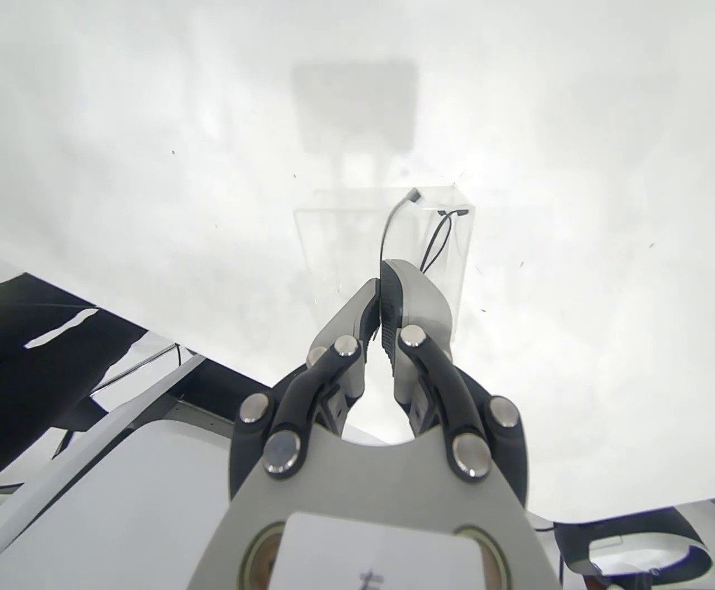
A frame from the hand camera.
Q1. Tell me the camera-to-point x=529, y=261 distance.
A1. 6.9 inches

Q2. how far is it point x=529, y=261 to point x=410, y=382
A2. 5.5 inches

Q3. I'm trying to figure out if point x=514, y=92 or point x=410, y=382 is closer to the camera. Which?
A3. Point x=410, y=382

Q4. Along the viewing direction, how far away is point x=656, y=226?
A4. 6.1 inches

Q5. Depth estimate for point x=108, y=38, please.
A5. 5.1 inches

